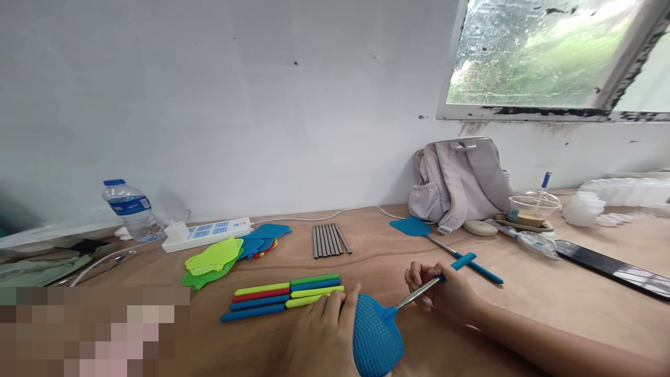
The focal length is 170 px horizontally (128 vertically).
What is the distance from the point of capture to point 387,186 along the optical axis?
68.0 cm

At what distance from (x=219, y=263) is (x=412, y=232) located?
0.497 m

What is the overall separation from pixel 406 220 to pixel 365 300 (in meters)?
0.381

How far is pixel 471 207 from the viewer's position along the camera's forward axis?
0.556 meters

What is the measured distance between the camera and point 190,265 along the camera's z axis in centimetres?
38.1

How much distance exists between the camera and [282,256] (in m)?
0.403

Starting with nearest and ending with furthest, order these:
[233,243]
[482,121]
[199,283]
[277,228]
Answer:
[199,283] < [233,243] < [277,228] < [482,121]

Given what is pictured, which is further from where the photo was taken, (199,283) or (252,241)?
(252,241)

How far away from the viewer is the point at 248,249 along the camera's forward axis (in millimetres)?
409

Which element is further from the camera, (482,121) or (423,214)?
(482,121)

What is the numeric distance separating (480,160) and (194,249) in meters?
0.913

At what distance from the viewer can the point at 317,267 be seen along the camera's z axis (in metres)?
0.366

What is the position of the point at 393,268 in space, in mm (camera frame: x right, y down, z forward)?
(115, 221, 357)

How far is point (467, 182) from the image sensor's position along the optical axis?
0.564 m

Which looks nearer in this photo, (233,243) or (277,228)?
(233,243)

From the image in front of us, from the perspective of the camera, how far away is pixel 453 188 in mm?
504

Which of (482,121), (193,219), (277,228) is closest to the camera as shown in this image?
(277,228)

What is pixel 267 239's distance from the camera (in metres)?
0.456

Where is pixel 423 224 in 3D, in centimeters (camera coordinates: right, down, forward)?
(26.5, 14.6, 53.1)

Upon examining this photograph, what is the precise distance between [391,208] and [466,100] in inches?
24.52

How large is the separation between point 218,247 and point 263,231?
11.5 cm

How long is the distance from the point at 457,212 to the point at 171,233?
0.773m

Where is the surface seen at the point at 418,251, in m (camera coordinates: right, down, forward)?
(0.195, 0.200, 0.412)
